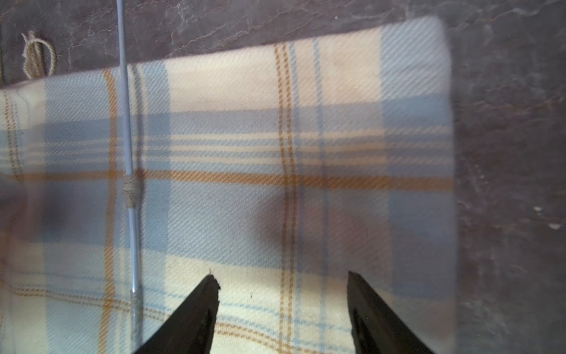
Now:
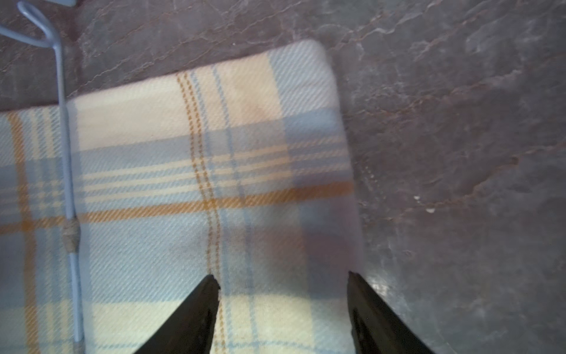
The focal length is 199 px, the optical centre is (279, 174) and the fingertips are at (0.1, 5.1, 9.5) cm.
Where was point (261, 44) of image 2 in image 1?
[367, 20]
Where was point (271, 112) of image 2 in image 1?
[368, 93]
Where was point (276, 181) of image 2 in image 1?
[367, 166]
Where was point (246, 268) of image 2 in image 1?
[322, 249]
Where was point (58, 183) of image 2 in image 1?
[147, 139]
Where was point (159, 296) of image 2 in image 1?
[232, 260]
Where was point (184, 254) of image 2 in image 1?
[260, 224]
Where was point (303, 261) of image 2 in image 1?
[388, 253]
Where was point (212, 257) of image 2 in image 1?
[288, 231]
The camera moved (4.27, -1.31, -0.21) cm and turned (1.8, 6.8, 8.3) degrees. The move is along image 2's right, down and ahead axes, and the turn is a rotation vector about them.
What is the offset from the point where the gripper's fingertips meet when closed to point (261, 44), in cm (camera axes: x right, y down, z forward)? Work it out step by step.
In image 1: (367, 20)
Lens distortion: small
With the camera's turn undone = (367, 20) rotated by (-1.8, -6.8, -8.3) degrees = (318, 26)
Shift in x = 318 − 261 = 57 px
Pixels from centre = 318 − 279 = 39 px
Depth = (focal length × move right − pixels from centre × move ahead) / shift = (199 × 4.27 − 39 × (-0.21)) / 57 = (849.73 − (-8.19)) / 57 = 857.92 / 57 = 15.1 cm
Right of the camera ≈ -1.3 cm
Down from the camera ≈ -9.1 cm
Offset = (right, down, depth) − fingertips = (-1.3, -9.1, 15.1) − (0.1, 5.1, 9.5) = (-1.4, -14.2, 5.6) cm
Between the fingers? no
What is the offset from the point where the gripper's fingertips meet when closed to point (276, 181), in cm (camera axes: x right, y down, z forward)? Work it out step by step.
In image 1: (367, 166)
Lens distortion: small
With the camera's turn undone = (367, 166) rotated by (-1.8, -6.8, -8.3) degrees = (338, 162)
Shift in x = 338 − 276 = 62 px
Pixels from centre = 338 − 279 = 59 px
Depth = (focal length × move right − pixels from centre × move ahead) / shift = (199 × 4.27 − 59 × (-0.21)) / 62 = (849.73 − (-12.39)) / 62 = 862.12 / 62 = 13.9 cm
Right of the camera = (x − centre x) × depth / focal length = (276 − 279) × 13.9 / 199 = -0.2 cm
Down from the camera = (y − centre y) × depth / focal length = (181 − 174) × 13.9 / 199 = 0.5 cm
Offset = (right, down, depth) − fingertips = (-0.2, 0.5, 13.9) − (0.1, 5.1, 9.5) = (-0.3, -4.6, 4.4) cm
Between the fingers? no
